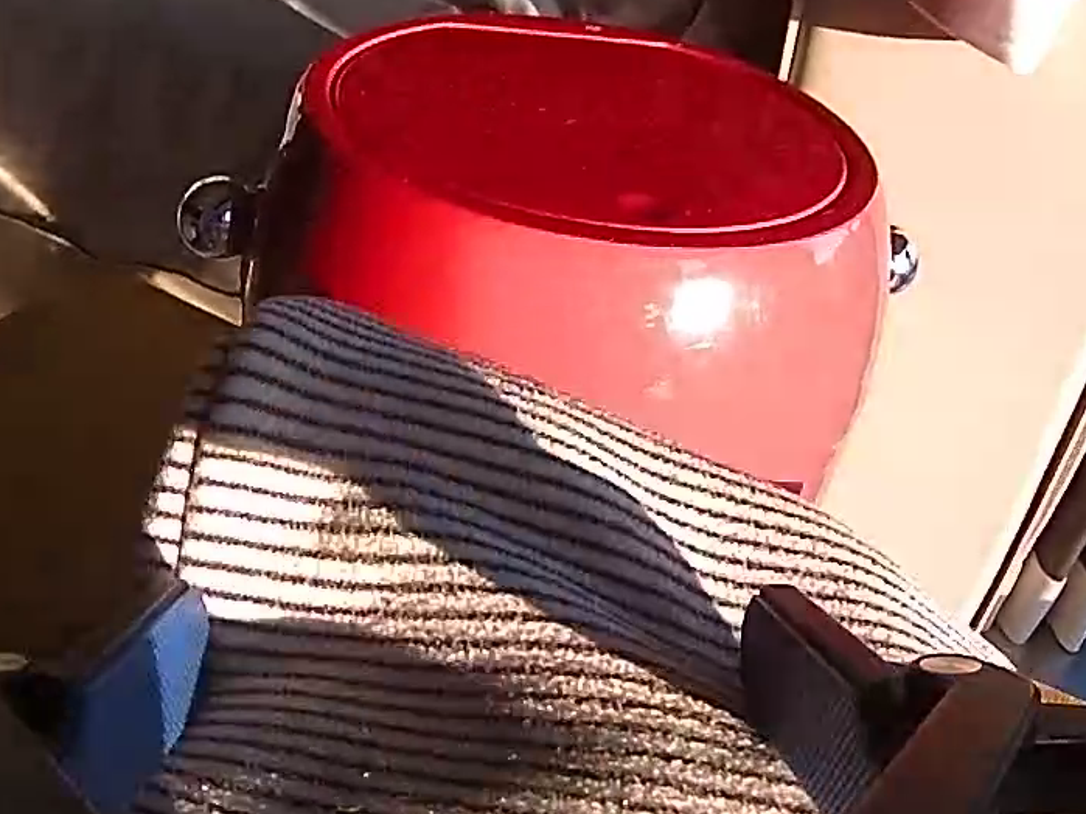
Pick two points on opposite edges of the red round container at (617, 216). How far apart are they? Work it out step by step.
Physical size ≈ 22.4 cm
Edges: (294, 109), (881, 315)
Apparent size = √((881 − 294)² + (315 − 109)²) = 622 px
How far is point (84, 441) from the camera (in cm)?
28.3
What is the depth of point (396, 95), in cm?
42.4
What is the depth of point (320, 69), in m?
0.436
